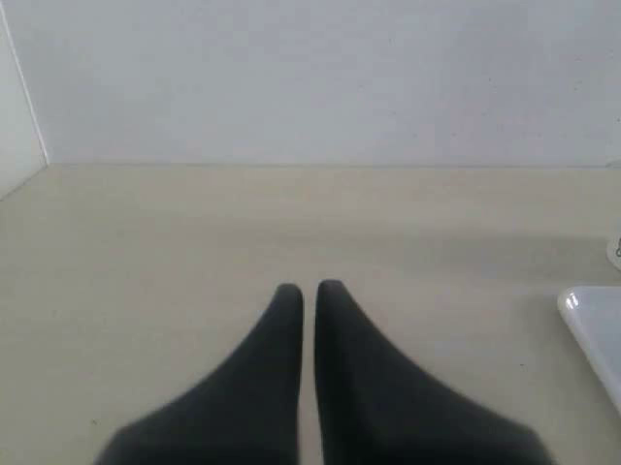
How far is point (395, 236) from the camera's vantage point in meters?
0.518

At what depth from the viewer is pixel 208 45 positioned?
613 millimetres

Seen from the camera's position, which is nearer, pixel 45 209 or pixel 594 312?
pixel 594 312

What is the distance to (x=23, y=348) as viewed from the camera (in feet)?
1.275

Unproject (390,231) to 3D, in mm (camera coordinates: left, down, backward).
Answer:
(-91, 22, -528)

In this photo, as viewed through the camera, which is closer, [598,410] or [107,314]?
[598,410]

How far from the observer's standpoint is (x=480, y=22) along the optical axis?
576 mm

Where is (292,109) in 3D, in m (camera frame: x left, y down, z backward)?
(0.022, -0.138, -0.649)

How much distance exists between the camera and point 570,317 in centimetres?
39.0

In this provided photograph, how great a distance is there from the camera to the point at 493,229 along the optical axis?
526 millimetres

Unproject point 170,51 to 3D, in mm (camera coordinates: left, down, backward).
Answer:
(179, -207, -623)

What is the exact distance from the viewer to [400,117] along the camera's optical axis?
2.112 feet

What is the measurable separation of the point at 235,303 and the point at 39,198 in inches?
14.35

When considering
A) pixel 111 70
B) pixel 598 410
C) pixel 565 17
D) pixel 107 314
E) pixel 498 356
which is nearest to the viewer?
pixel 598 410

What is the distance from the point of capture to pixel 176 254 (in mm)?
501

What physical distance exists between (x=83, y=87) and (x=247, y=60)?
234mm

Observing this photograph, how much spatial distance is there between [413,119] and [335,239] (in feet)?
0.755

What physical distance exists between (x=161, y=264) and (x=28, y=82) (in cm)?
37.6

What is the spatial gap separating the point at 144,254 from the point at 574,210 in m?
0.486

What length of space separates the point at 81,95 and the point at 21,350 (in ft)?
1.307

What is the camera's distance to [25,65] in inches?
25.65

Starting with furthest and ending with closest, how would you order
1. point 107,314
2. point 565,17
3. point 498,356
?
point 565,17 → point 107,314 → point 498,356
